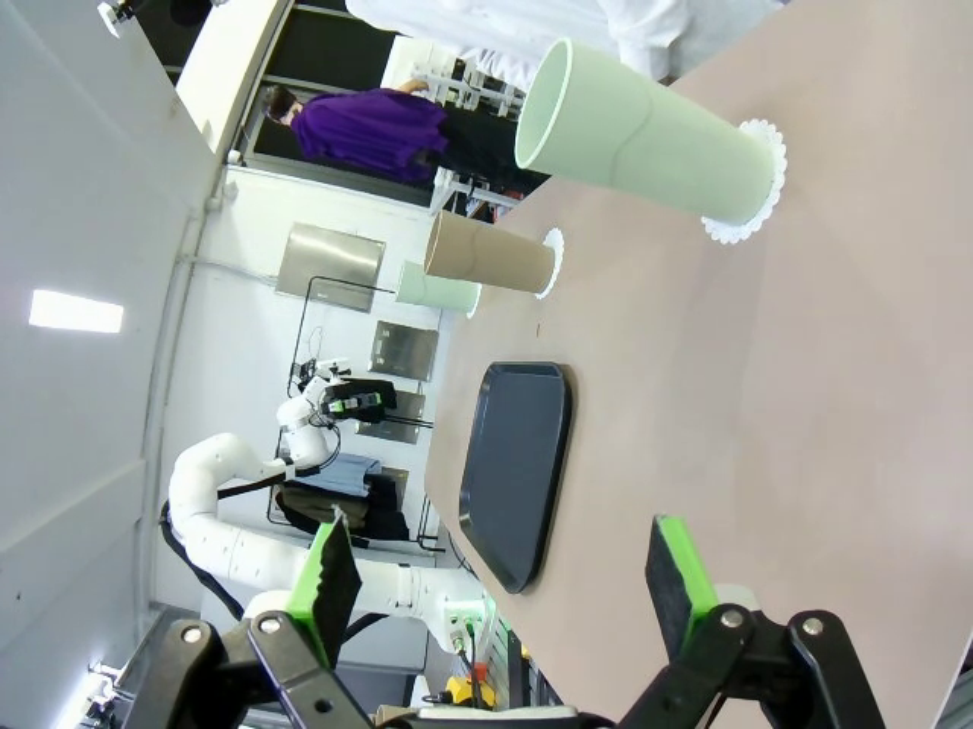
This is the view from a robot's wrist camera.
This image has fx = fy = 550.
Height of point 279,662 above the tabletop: 244 millimeters
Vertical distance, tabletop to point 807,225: 0 millimeters
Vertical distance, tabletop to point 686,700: 183 millimeters
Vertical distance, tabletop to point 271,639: 245 millimeters
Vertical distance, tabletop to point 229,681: 254 millimeters
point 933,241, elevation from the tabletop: 0 millimeters
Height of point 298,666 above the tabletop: 240 millimeters
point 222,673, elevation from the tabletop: 255 millimeters
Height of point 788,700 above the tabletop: 152 millimeters
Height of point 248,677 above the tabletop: 250 millimeters
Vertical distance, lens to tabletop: 241 millimeters
